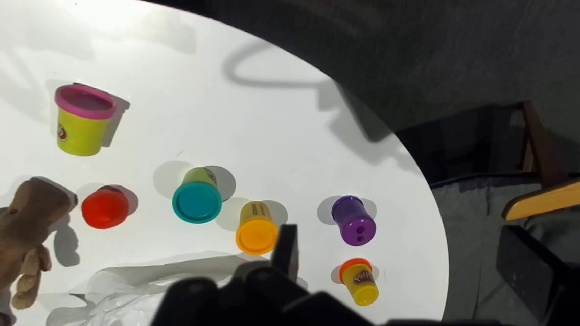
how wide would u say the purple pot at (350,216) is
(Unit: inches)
about 1.5 in
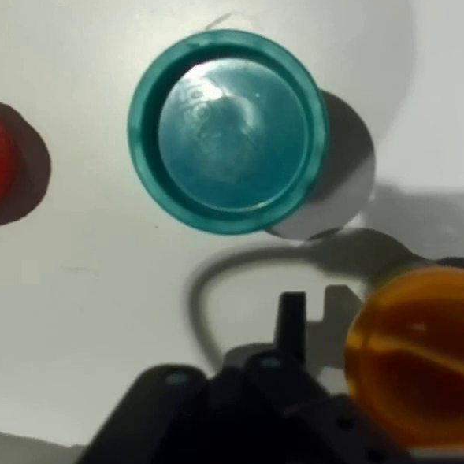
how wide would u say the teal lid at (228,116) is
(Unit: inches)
about 2.0 in
